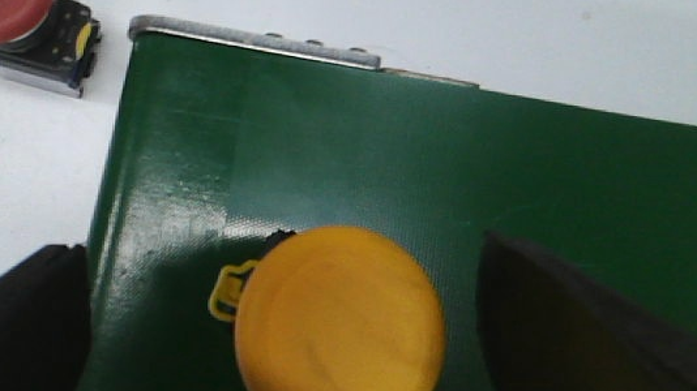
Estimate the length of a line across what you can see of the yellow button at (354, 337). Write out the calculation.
True span ≈ 3.7 cm
Opposite edges: (235, 337), (444, 337)
Span in pixels = 444 - 235 = 209 px
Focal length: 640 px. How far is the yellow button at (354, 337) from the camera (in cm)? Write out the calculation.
Distance = focal length * true span / span in pixels = 640 * 3.7 / 209 = 11.3 cm
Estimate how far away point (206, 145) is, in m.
0.195
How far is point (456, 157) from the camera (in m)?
0.200
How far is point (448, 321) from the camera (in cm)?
19.1
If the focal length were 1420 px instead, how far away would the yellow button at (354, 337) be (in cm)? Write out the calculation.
Distance = focal length * true span / span in pixels = 1420 * 3.7 / 209 = 25.1 cm
